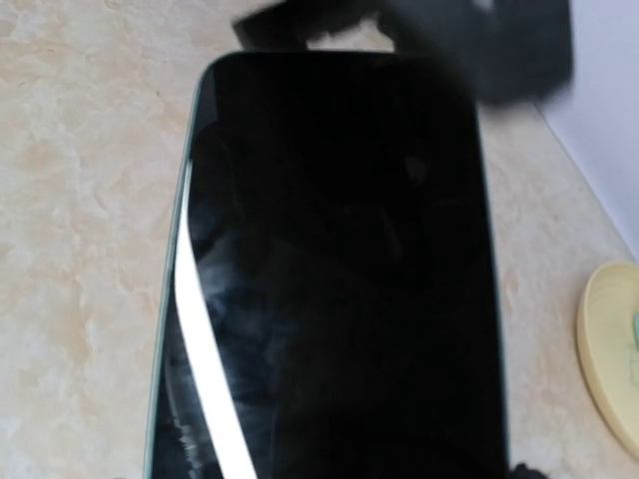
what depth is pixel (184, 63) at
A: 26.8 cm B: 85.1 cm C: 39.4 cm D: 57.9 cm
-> C: 39.4 cm
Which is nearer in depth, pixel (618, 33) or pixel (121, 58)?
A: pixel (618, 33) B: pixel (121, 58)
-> B: pixel (121, 58)
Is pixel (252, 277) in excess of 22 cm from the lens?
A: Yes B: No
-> B: No
